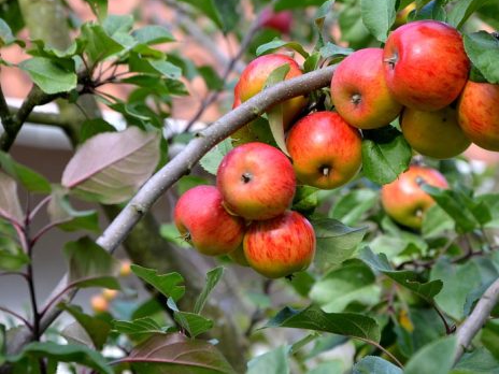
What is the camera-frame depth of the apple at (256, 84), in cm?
183.9
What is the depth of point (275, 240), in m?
1.793
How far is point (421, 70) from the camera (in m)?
1.755
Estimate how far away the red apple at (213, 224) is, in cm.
179.9
